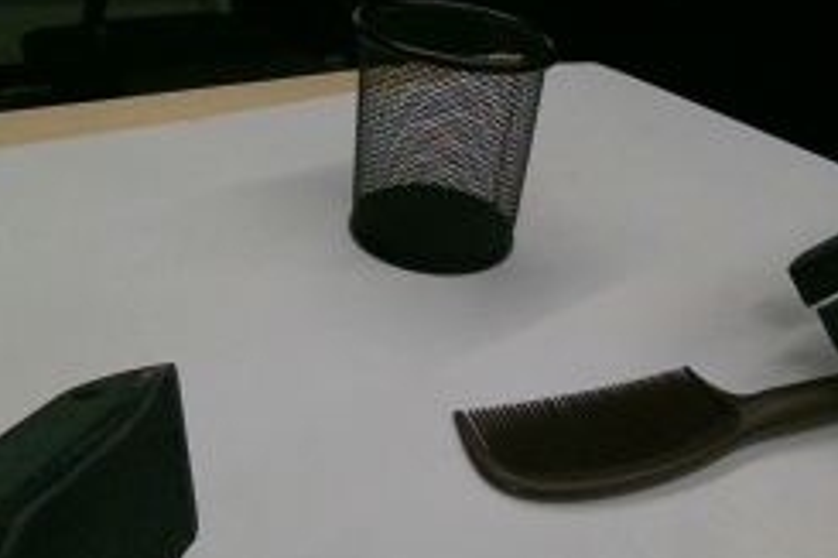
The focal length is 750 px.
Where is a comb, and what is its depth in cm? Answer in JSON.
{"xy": [610, 439], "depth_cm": 27.2}
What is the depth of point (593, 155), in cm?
50.1
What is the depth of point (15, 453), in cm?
6.8
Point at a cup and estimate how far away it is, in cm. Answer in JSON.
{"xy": [456, 59], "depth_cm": 28.6}
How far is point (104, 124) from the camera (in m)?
0.46
